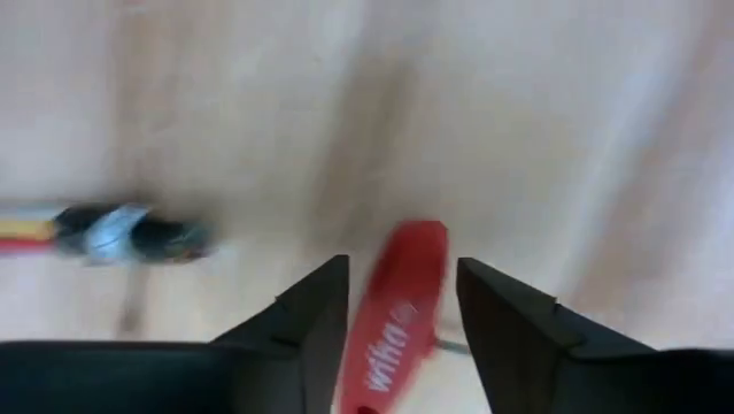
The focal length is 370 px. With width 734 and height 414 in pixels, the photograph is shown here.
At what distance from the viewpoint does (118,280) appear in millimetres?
126

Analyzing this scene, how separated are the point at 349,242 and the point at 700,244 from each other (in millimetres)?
110

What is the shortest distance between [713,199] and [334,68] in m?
0.119

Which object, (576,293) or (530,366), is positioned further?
(576,293)

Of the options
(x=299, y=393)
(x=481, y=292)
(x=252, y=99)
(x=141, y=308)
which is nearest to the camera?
(x=299, y=393)

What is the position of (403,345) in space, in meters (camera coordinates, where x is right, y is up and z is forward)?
(0.011, -0.041, 0.109)

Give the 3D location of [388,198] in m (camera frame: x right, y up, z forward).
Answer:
(0.007, 0.003, 0.114)

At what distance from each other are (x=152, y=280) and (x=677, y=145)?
6.66 inches

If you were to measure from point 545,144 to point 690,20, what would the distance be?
0.153 feet

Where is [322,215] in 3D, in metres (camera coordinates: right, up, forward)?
(-0.014, -0.003, 0.116)

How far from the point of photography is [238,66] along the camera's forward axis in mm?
104

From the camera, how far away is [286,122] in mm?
108

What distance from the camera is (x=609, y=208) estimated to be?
0.368ft

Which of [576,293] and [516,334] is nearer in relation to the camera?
[516,334]

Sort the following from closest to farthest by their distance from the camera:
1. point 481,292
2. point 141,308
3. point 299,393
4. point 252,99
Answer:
point 299,393 < point 481,292 < point 252,99 < point 141,308

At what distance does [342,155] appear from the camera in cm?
11.1

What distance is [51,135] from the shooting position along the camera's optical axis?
112mm

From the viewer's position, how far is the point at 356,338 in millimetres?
113

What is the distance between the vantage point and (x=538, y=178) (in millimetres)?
110

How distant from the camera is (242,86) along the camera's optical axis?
106 mm

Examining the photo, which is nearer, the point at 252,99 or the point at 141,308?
the point at 252,99

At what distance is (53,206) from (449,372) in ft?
0.471

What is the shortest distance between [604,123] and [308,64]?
8.6 cm
